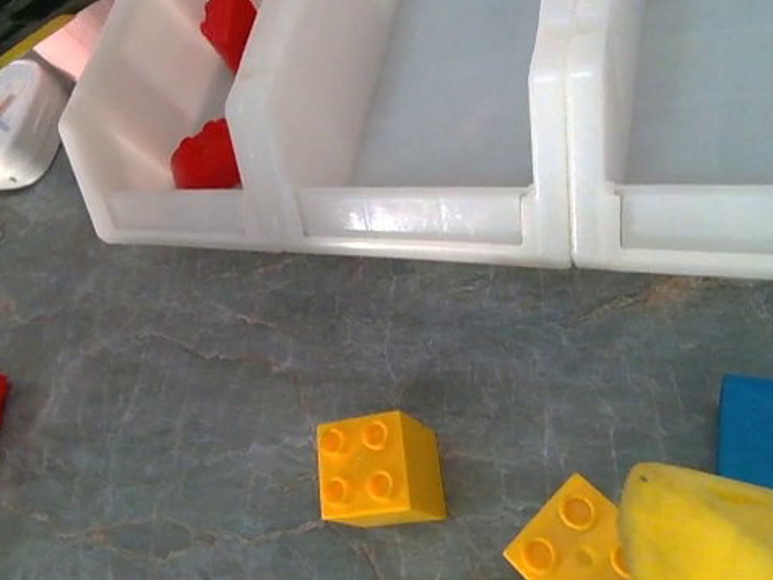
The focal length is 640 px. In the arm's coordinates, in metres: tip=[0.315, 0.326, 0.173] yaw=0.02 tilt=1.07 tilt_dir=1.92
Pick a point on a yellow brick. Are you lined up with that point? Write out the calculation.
Yellow brick: pixel (379, 467)
Going straight down, the gripper lands at: (506, 555)
Gap right in the picture: about -0.037 m
Gap up in the picture: about 0.028 m
Picture right, in the arm's axes = (cos(yaw), sin(yaw)) = (cos(0.02), sin(0.02)) = (1.000, 0.020)
Picture up, in the arm's axes = (-sin(yaw), cos(yaw)) = (-0.020, 1.000)
Move = gap right * picture right + gap up * picture up = -0.037 * (1.000, 0.020) + 0.028 * (-0.020, 1.000) = (-0.038, 0.027) m
Goal = tip + move = (0.315, 0.326) + (-0.038, 0.027) = (0.277, 0.353) m
Length of the move = sqrt((-0.038)^2 + 0.027^2) = 0.047 m
Lined up (within 0.02 m)? 0.047 >= 0.02, so no
